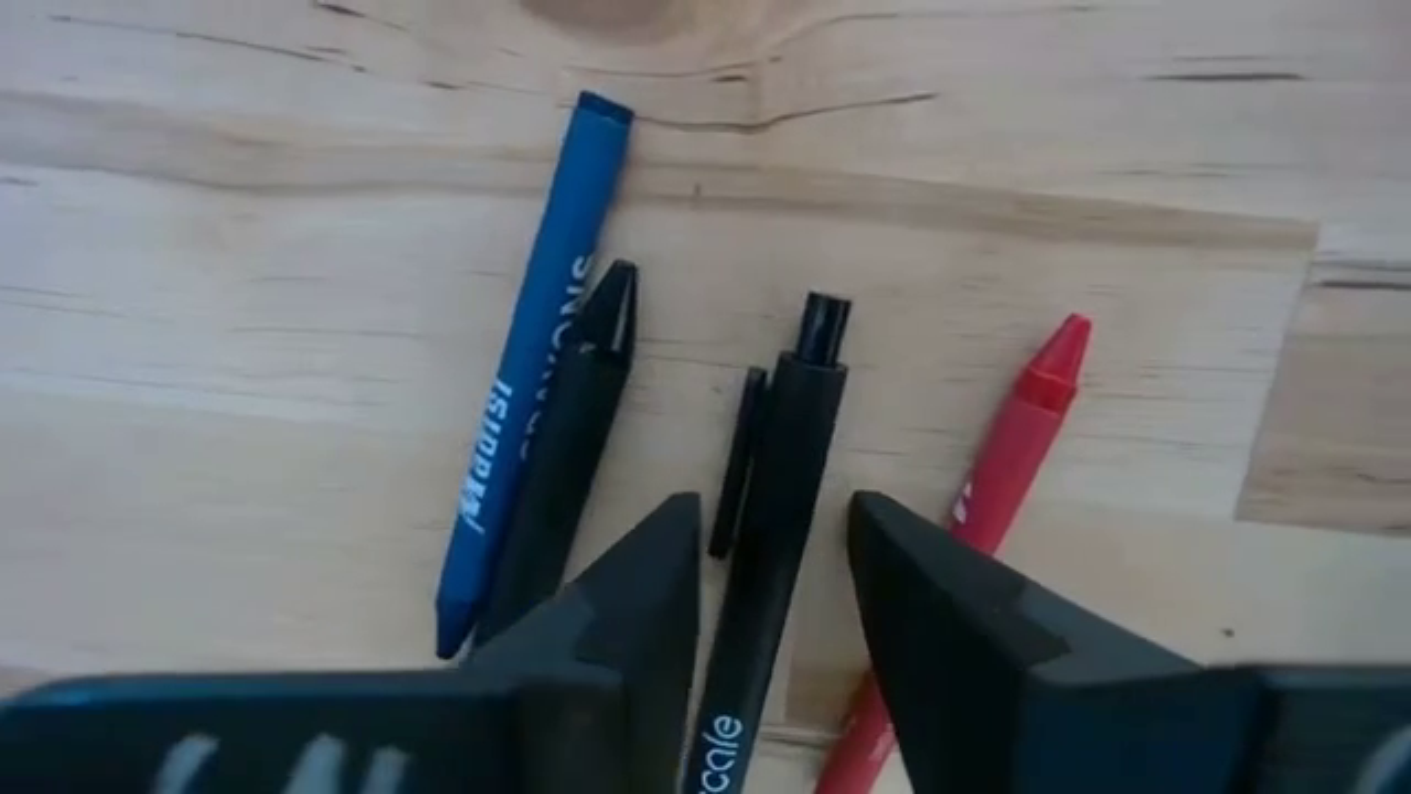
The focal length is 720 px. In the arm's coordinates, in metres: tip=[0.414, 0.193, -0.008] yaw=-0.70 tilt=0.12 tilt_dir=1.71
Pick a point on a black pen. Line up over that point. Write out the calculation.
Black pen: pixel (777, 530)
Spot straight below the gripper: (786, 521)
Error right in the picture ~ -0.001 m
Error up in the picture ~ 0.002 m
Picture right, in the arm's axes = (cos(yaw), sin(yaw)) = (cos(-0.70), sin(-0.70)) = (0.765, -0.644)
Picture up, in the arm's axes = (-sin(yaw), cos(yaw)) = (0.644, 0.765)
Move = error right * picture right + error up * picture up = -0.001 * (0.765, -0.644) + 0.002 * (0.644, 0.765) = (0.001, 0.002) m
Goal = tip + move = (0.414, 0.193) + (0.001, 0.002) = (0.415, 0.195) m
Distance to move = sqrt(0.001**2 + 0.002**2) = 0.002 m
Lined up before the move (within 0.02 m)? 0.002 < 0.02, so yes
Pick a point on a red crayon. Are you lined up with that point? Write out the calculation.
Red crayon: pixel (993, 519)
Spot straight below the gripper: (786, 521)
Error right in the picture ~ 0.030 m
Error up in the picture ~ 0.003 m
Picture right, in the arm's axes = (cos(yaw), sin(yaw)) = (cos(-0.70), sin(-0.70)) = (0.765, -0.644)
Picture up, in the arm's axes = (-sin(yaw), cos(yaw)) = (0.644, 0.765)
Move = error right * picture right + error up * picture up = 0.030 * (0.765, -0.644) + 0.003 * (0.644, 0.765) = (0.025, -0.017) m
Goal = tip + move = (0.414, 0.193) + (0.025, -0.017) = (0.439, 0.176) m
Distance to move = sqrt(0.025**2 + (-0.017)**2) = 0.030 m
Lined up (within 0.02 m)? 0.030 >= 0.02, so no
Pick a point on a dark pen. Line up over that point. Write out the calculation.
Dark pen: pixel (574, 442)
Spot straight below the gripper: (786, 521)
Error right in the picture ~ -0.029 m
Error up in the picture ~ 0.015 m
Picture right, in the arm's axes = (cos(yaw), sin(yaw)) = (cos(-0.70), sin(-0.70)) = (0.765, -0.644)
Picture up, in the arm's axes = (-sin(yaw), cos(yaw)) = (0.644, 0.765)
Move = error right * picture right + error up * picture up = -0.029 * (0.765, -0.644) + 0.015 * (0.644, 0.765) = (-0.013, 0.030) m
Goal = tip + move = (0.414, 0.193) + (-0.013, 0.030) = (0.401, 0.223) m
Distance to move = sqrt((-0.013)**2 + 0.030**2) = 0.033 m
Lined up before the move (within 0.02 m)? 0.033 >= 0.02, so no
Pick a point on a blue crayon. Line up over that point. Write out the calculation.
Blue crayon: pixel (505, 424)
Spot straight below the gripper: (786, 521)
Error right in the picture ~ -0.038 m
Error up in the picture ~ 0.017 m
Picture right, in the arm's axes = (cos(yaw), sin(yaw)) = (cos(-0.70), sin(-0.70)) = (0.765, -0.644)
Picture up, in the arm's axes = (-sin(yaw), cos(yaw)) = (0.644, 0.765)
Move = error right * picture right + error up * picture up = -0.038 * (0.765, -0.644) + 0.017 * (0.644, 0.765) = (-0.018, 0.037) m
Goal = tip + move = (0.414, 0.193) + (-0.018, 0.037) = (0.396, 0.230) m
Distance to move = sqrt((-0.018)**2 + 0.037**2) = 0.041 m
Lined up before the move (within 0.02 m)? 0.041 >= 0.02, so no
